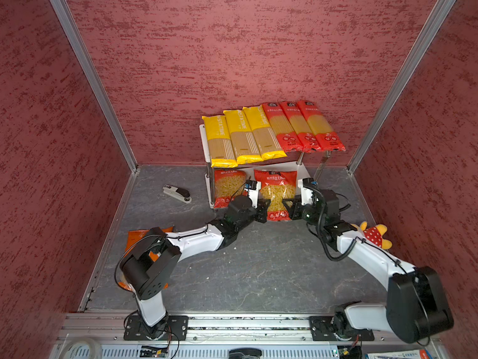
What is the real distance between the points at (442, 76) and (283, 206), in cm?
66.0
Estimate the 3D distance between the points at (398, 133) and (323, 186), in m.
0.383
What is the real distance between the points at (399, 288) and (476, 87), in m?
0.628
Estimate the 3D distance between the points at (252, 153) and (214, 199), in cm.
29.9
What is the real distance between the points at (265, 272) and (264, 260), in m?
0.047
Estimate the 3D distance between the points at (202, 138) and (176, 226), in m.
0.412
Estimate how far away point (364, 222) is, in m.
0.941
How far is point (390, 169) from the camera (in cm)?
98.2
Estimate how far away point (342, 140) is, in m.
1.132
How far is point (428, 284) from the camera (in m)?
0.437
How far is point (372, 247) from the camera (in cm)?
54.4
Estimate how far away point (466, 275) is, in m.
0.659
